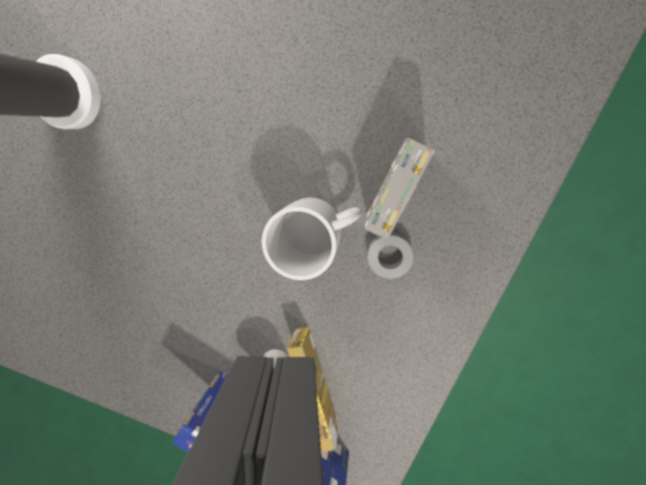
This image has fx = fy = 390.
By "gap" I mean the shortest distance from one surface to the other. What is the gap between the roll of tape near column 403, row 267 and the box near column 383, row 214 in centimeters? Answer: 1.1
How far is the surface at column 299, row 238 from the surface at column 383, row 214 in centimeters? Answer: 14.4
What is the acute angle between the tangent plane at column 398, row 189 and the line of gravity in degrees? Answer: 90
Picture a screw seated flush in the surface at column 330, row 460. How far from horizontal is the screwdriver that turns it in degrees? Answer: 0
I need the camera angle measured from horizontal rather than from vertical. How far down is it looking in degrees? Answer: 73
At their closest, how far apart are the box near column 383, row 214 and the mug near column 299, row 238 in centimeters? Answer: 0.9
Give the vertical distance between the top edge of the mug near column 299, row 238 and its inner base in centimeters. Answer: 8.1
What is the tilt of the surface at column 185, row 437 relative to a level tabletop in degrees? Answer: 0
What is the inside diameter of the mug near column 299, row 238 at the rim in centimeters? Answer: 7.6
